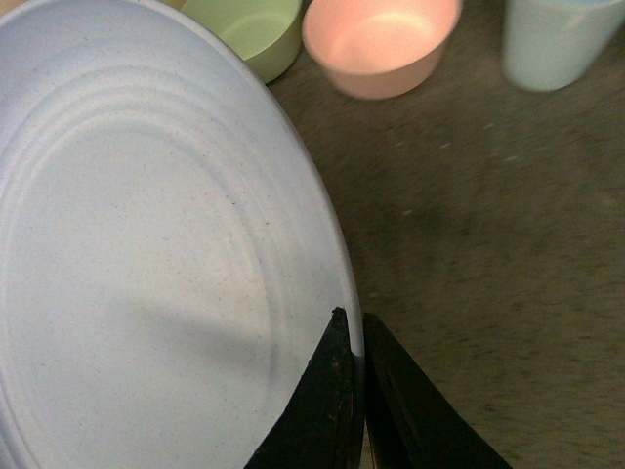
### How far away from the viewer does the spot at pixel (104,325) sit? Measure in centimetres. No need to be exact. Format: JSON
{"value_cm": 15}

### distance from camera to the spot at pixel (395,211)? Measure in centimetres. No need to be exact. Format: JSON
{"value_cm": 29}

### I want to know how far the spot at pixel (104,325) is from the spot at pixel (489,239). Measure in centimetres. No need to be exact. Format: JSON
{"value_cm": 23}

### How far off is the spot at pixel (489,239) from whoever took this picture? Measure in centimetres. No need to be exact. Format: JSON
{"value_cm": 26}

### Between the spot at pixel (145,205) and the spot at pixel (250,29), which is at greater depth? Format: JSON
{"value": "spot at pixel (250,29)"}

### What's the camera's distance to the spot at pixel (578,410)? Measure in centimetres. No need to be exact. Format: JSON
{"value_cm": 21}

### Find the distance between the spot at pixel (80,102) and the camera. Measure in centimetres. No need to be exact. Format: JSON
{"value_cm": 15}

